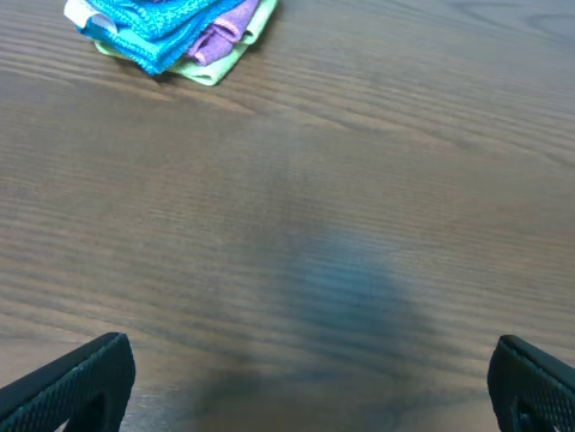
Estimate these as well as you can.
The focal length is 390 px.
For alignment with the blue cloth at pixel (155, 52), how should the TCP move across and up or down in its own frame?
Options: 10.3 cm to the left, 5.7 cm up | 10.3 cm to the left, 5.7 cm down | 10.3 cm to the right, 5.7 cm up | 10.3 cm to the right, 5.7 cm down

10.3 cm to the left, 5.7 cm up

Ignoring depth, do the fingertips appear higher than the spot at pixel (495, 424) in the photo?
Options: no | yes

yes

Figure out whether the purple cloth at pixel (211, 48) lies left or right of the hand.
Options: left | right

left

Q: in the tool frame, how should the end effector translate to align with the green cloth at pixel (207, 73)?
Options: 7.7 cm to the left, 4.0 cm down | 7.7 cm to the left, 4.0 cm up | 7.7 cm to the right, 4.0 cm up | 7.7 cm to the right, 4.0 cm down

7.7 cm to the left, 4.0 cm up

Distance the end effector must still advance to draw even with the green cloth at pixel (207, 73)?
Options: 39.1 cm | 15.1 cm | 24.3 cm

24.3 cm

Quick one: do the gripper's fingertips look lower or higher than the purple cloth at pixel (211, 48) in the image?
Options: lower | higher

lower

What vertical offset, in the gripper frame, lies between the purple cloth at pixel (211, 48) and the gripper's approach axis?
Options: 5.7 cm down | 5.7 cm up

5.7 cm up

